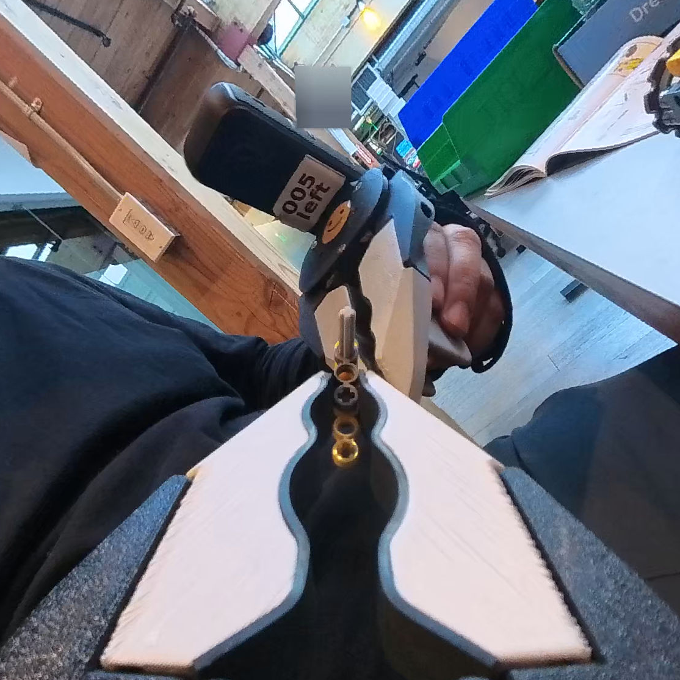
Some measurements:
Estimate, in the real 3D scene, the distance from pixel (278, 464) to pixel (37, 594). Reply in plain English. The distance separating pixel (278, 464) and pixel (37, 594) is roughly 141 mm.
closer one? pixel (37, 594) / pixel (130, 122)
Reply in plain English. The nearer to the camera, of pixel (37, 594) and pixel (130, 122), is pixel (37, 594).
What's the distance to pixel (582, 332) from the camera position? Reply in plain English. In camera coordinates, pixel (582, 332) has a depth of 1622 mm.
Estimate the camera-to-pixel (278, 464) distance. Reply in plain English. Looking through the camera, pixel (278, 464) is about 95 mm away.
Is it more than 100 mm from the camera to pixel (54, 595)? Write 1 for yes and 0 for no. 0
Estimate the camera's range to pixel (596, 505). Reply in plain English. Pixel (596, 505) has a depth from the camera of 236 mm.
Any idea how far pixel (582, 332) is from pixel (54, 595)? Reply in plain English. Pixel (54, 595) lies at a distance from pixel (582, 332) of about 1768 mm.
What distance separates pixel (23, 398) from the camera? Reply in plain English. The depth of pixel (23, 398) is 246 mm.
